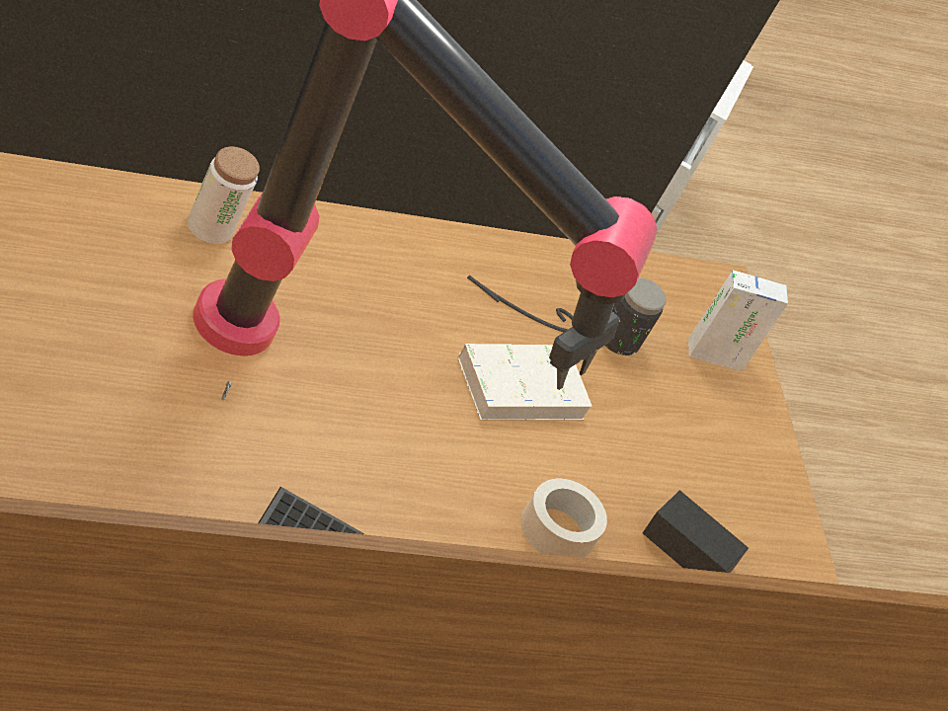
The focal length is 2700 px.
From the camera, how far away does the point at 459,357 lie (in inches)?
155.44

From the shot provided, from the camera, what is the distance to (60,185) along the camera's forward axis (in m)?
3.880

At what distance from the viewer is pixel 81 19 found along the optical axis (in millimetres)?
4160

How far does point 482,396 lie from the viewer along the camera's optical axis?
12.741ft

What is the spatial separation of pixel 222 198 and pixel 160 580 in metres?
1.022

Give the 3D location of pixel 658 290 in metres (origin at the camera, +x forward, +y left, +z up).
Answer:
(4.041, -0.276, 0.097)

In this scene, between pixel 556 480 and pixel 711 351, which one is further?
pixel 711 351

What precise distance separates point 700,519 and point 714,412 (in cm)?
28.2

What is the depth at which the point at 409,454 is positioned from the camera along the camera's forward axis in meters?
3.788

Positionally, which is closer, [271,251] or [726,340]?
[271,251]

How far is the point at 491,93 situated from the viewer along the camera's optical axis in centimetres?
342.4

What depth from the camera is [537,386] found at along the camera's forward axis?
12.880 feet

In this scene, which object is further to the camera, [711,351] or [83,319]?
[711,351]

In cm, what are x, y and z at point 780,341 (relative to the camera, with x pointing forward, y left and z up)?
(565.3, -64.3, 3.0)

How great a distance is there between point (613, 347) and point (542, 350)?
0.461 feet

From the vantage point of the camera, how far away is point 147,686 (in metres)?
3.089

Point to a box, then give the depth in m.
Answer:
(738, 320), 4.078 m

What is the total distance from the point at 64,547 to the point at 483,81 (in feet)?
2.964
